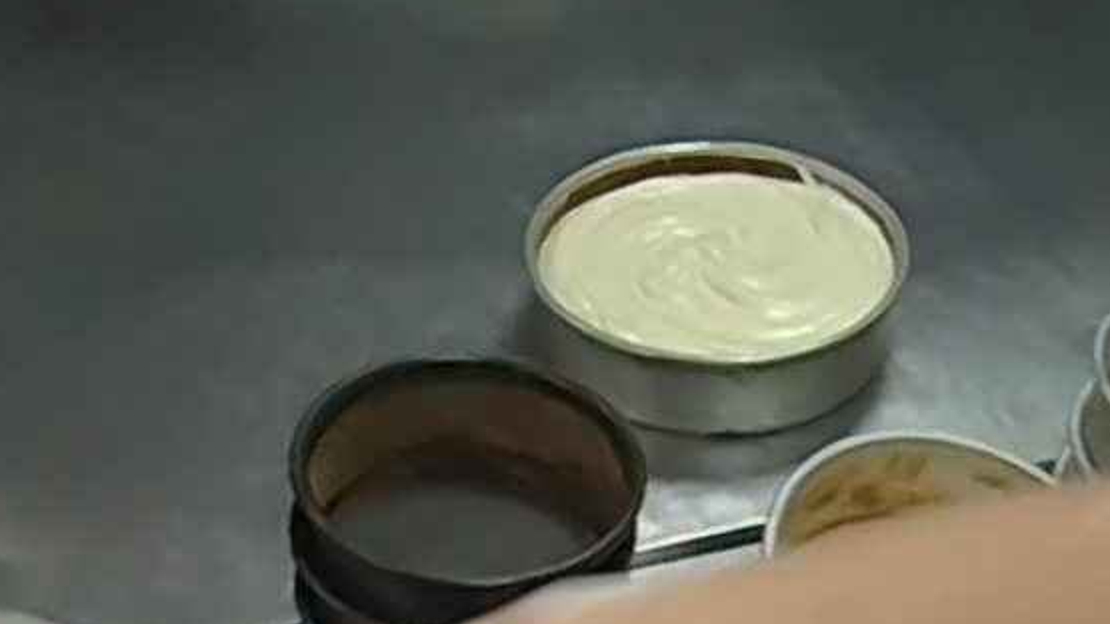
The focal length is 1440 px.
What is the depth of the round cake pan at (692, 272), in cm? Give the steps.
Opposite edges: (524, 262), (910, 262)
Real size ≈ 27.9 cm
Apparent size = 910 − 524 = 386 px
Distance = focal length × real size / apparent size = 1440 × 27.9 / 386 = 104.1 cm
